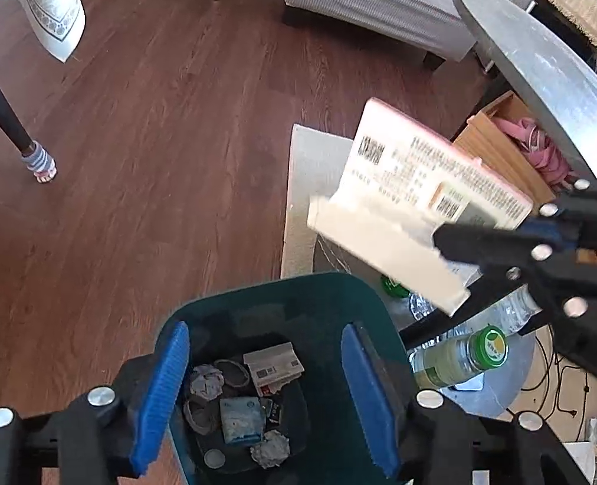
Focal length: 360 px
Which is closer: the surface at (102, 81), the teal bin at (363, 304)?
the teal bin at (363, 304)
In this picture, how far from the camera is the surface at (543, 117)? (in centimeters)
16.8 cm
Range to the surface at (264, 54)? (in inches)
37.8 in
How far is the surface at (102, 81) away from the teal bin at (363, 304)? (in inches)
32.0 in
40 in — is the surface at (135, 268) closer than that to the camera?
yes
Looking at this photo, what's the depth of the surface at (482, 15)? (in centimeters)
22.2 cm
